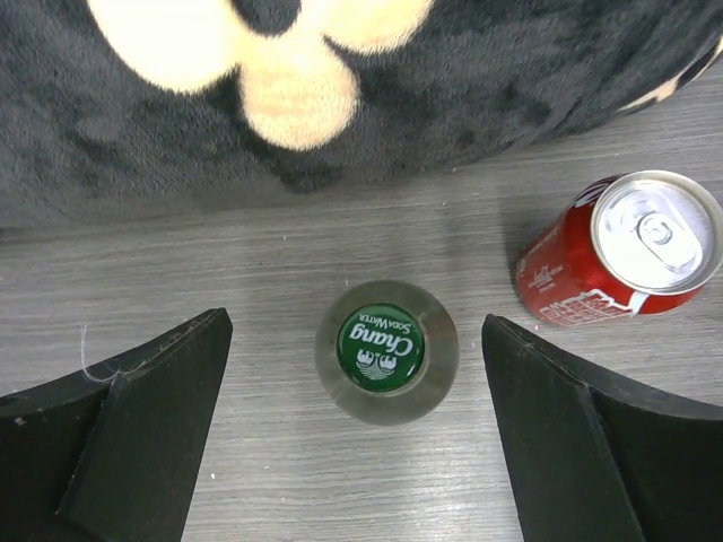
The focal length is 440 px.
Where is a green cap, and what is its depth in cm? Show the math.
Position in the image: (380, 341)
Edges: (349, 316), (412, 378)
Apparent size = √((412 − 349)² + (378 − 316)²) = 88 px
True size ≈ 2.6 cm
Distance = focal length × true size / apparent size = 440 × 2.6 / 88 = 13.0 cm
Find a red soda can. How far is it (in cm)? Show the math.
Position in the image: (634, 248)
Edges: (608, 177), (629, 315)
Apparent size = √((629 − 608)² + (315 − 177)²) = 140 px
True size ≈ 6.1 cm
Distance = focal length × true size / apparent size = 440 × 6.1 / 140 = 19.2 cm
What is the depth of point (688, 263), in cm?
17.9
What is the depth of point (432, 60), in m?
0.155
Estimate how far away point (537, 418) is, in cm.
10.5
